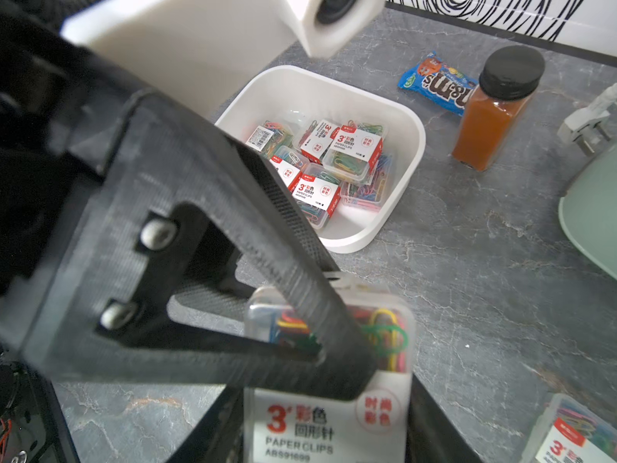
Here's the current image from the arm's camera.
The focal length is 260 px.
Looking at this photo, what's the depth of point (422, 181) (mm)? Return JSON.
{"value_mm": 298}

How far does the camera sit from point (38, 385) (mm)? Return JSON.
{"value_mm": 351}

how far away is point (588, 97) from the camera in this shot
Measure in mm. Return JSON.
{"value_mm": 272}

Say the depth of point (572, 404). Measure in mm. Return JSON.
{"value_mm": 182}

